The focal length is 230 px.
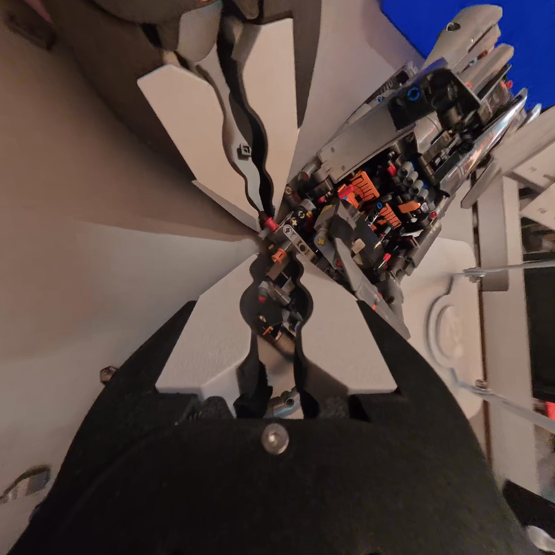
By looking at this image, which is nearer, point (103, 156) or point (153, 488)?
point (153, 488)

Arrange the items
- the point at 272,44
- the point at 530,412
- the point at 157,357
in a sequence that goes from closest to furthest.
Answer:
the point at 157,357
the point at 272,44
the point at 530,412

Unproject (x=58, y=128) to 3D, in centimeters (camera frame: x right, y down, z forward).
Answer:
(-11.5, -7.8, 12.3)

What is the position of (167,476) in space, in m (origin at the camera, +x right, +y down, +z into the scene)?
(-0.021, 0.038, 0.044)

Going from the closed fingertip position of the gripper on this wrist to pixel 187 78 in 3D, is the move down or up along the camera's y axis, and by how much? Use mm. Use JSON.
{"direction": "up", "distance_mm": 60}

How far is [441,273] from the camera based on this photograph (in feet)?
0.93

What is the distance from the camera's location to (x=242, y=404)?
0.502 feet

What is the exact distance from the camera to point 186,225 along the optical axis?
0.15 metres

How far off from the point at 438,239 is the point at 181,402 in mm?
327

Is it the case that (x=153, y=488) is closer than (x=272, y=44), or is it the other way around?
(x=153, y=488)

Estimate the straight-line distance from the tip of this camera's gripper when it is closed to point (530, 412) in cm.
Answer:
29.1

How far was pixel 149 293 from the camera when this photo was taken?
5.49 inches

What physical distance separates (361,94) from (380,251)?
0.583ft

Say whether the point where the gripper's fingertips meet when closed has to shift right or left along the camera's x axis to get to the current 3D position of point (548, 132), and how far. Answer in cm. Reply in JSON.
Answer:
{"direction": "right", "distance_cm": 16.8}

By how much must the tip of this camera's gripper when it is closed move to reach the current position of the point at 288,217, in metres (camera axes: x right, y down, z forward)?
(0.007, -0.028, 0.015)

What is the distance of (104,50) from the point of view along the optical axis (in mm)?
73

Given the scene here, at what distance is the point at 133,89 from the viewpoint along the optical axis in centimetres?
8.2

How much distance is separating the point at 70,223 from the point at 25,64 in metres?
0.08

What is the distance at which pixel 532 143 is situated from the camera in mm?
146

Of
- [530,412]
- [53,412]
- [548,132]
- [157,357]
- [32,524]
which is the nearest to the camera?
[32,524]

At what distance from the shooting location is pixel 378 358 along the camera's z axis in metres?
0.07

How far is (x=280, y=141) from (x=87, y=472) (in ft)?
0.46

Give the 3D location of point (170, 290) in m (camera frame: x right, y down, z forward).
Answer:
(-0.066, 0.008, 0.145)

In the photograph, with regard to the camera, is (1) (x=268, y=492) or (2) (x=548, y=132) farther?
(2) (x=548, y=132)

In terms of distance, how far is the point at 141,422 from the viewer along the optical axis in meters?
0.06

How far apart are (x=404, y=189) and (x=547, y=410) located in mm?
3524
